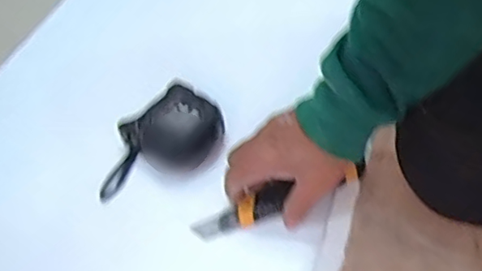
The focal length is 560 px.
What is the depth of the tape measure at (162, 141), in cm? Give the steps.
Edges: (99, 199), (218, 107)
True span: about 14.8 cm
Apparent span = sqrt((218 - 99)^2 + (199 - 107)^2) = 150 px
Distance from the camera = focal length * true span / apparent span = 560 * 14.8 / 150 = 55.3 cm
